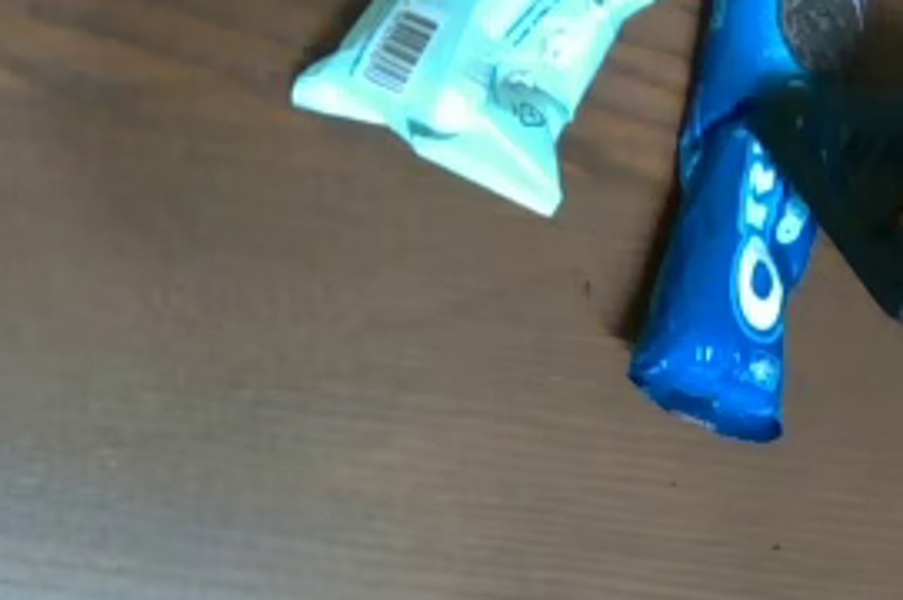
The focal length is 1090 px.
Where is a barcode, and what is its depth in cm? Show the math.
Location: (401, 48)
Opposite edges: (380, 86), (420, 13)
Span in pixels = √((420 − 380)² + (86 − 13)²) = 83 px
True span ≈ 2.4 cm
Depth = focal length × true span ÷ span in pixels = 1090 × 2.4 ÷ 83 = 31.5 cm
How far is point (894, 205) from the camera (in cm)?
28.9
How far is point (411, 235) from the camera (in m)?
0.34
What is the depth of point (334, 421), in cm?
33.7
